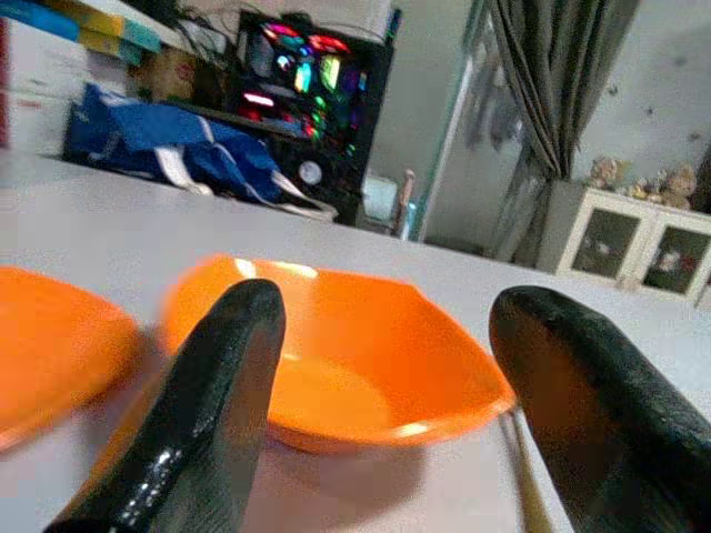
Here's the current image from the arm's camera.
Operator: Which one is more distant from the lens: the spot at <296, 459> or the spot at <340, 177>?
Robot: The spot at <340, 177>.
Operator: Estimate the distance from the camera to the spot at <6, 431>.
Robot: 6.9 inches.
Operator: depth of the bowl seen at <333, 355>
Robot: 11.8 inches.
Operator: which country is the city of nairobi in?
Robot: nairobi is in kenya.
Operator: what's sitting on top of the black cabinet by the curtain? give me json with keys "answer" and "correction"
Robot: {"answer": "stuffed toys", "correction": "the cabinet is white, not black"}
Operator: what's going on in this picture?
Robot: two dark gripper fingers are reaching toward an orange bowl on a white table, with a blue bag, a pc with colorful lights, a curtain and a white cabinet in the background.
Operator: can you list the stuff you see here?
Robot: orange dishes, black gripper fingers, a blue bag, a computer with colored lights, a grey curtain, and a white cabinet with stuffed toys on top.
